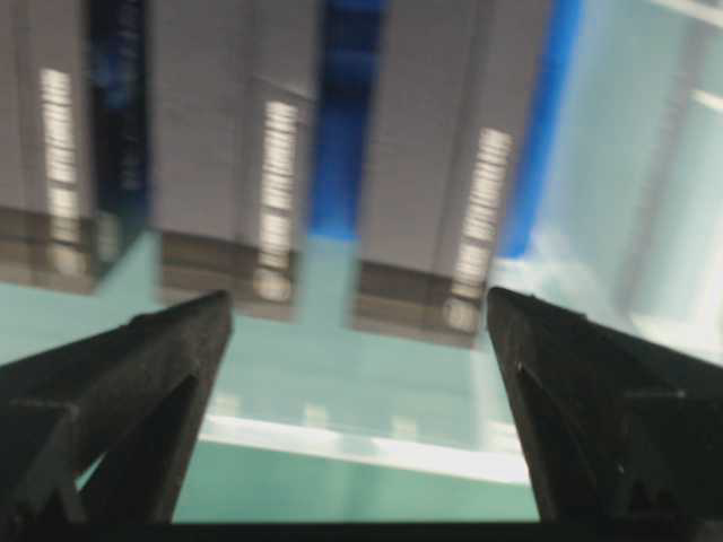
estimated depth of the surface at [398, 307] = 27.5 cm
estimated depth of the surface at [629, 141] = 26.6 cm
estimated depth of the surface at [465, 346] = 28.0 cm
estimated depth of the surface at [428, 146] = 24.9 cm
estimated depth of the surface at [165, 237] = 26.8 cm
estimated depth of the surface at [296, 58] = 23.9 cm
